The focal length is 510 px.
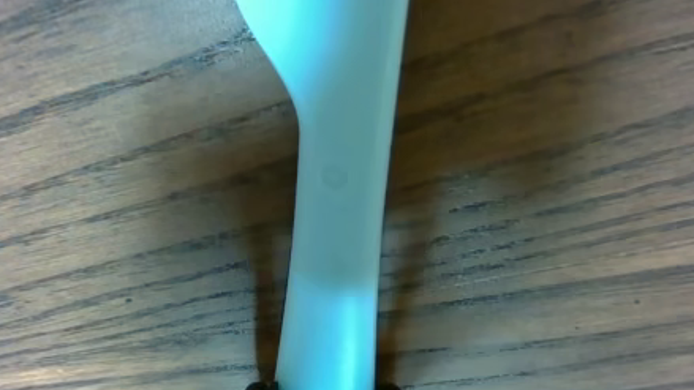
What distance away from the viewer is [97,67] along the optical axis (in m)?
0.07

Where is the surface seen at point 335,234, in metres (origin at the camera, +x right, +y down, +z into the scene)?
(-0.002, 0.006, 0.078)

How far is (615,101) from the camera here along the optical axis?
0.228 feet

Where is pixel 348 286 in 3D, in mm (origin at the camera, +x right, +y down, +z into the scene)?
(0, 15, 81)

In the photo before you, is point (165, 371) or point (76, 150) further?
point (165, 371)

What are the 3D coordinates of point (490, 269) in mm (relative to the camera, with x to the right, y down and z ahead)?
(23, 12, 83)

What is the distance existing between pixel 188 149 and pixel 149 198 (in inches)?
0.44

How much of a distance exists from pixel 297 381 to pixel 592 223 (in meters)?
0.05

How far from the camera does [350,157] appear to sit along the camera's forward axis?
72 millimetres

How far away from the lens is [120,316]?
0.09m

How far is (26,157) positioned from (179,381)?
5.0 cm

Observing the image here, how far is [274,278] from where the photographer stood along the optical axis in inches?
3.33

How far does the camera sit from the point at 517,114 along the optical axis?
2.78 inches

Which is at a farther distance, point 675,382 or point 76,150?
point 675,382

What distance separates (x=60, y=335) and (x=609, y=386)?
0.336ft

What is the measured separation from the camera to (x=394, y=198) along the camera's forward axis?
0.08 meters

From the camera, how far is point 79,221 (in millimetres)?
80

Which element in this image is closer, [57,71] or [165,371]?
[57,71]

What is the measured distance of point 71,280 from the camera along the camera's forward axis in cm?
8.5

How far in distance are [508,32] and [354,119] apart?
0.02 m
